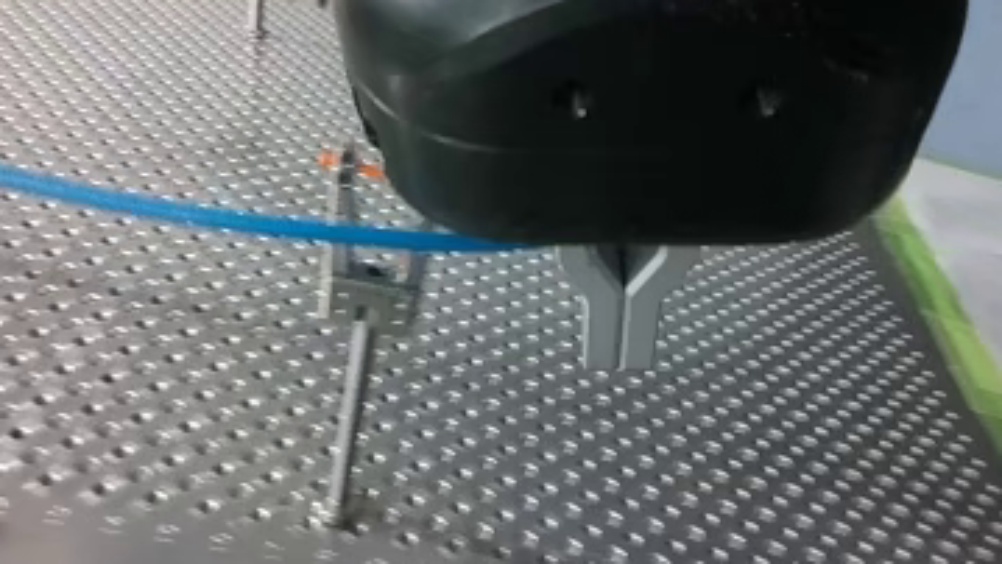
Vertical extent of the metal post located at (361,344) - 10 cm.
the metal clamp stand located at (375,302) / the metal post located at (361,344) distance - 2 cm.
